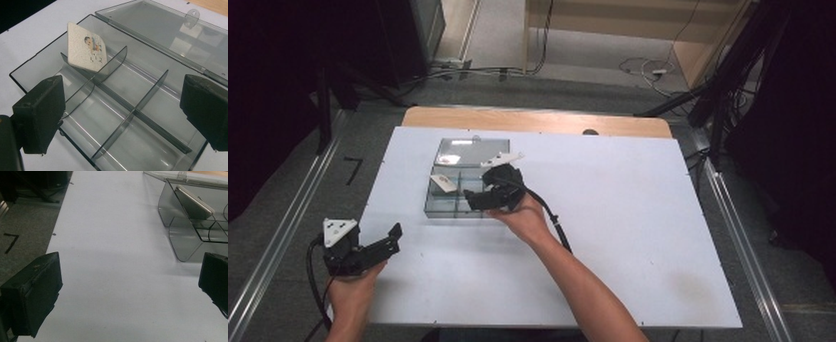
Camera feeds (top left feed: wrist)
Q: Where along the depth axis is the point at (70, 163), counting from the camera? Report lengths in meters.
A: 0.154
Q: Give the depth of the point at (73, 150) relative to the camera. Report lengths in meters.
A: 0.160
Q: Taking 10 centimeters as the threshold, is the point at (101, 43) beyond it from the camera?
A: yep
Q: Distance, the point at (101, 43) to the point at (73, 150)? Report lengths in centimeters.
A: 13.6
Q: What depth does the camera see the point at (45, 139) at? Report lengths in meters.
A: 0.073
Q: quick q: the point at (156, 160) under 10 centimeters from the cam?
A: nope
